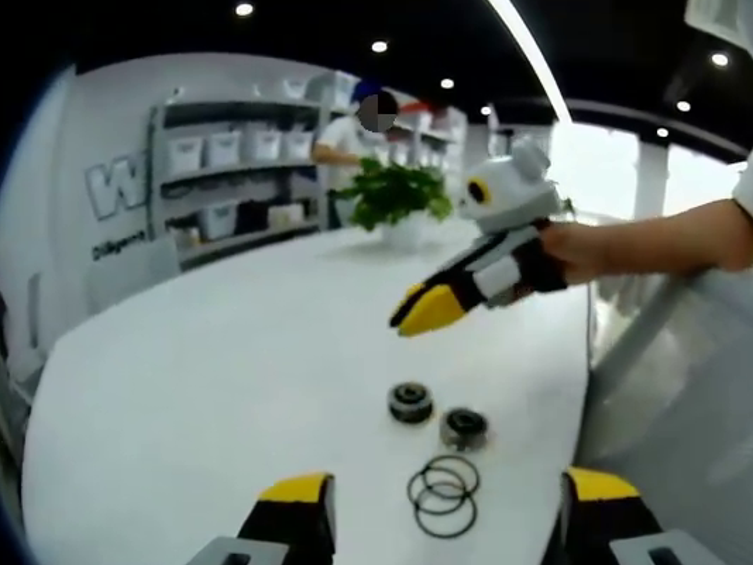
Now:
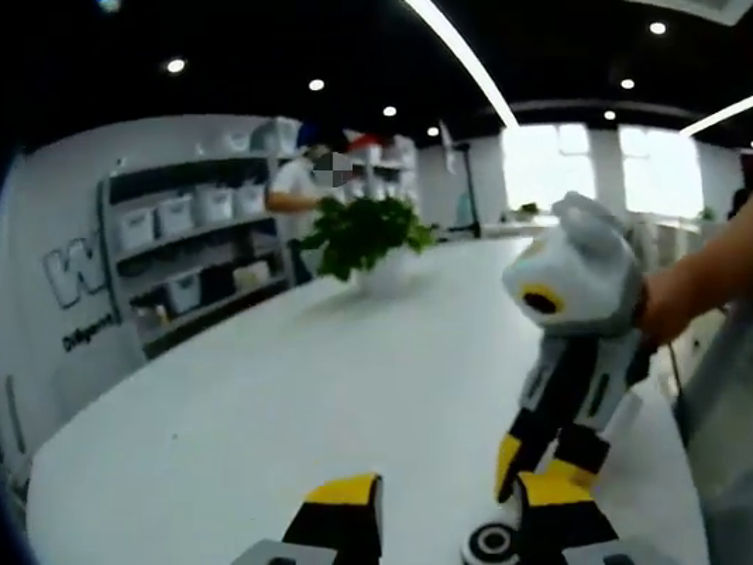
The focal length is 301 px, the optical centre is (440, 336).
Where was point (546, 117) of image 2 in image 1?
[601, 120]
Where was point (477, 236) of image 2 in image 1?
hidden
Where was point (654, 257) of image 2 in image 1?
hidden
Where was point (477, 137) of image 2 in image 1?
[527, 125]
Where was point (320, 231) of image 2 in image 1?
[356, 186]
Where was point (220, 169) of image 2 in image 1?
[273, 112]
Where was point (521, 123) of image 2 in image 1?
[574, 120]
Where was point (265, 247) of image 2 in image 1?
[303, 191]
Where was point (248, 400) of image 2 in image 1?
[273, 304]
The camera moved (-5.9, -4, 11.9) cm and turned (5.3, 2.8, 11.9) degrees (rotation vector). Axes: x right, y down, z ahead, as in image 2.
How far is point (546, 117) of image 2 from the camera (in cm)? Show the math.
Match in image 1: (601, 120)
Lens distortion: too large to triangulate
Estimated depth: about 389.5 cm
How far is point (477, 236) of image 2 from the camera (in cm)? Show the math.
Match in image 1: hidden, so can't triangulate
Estimated depth: about 206.2 cm
